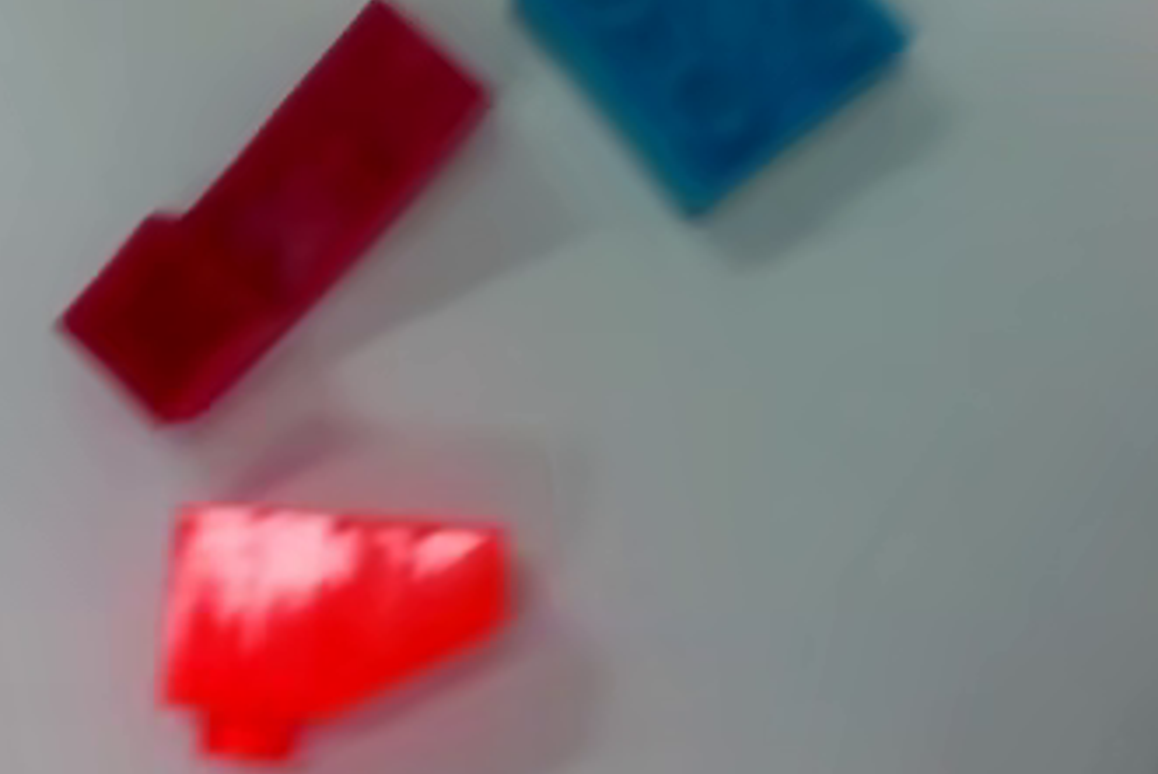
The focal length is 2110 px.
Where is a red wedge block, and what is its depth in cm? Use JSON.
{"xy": [330, 614], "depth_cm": 20.5}
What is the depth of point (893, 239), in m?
0.232
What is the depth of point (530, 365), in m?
0.225
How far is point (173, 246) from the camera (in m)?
0.219
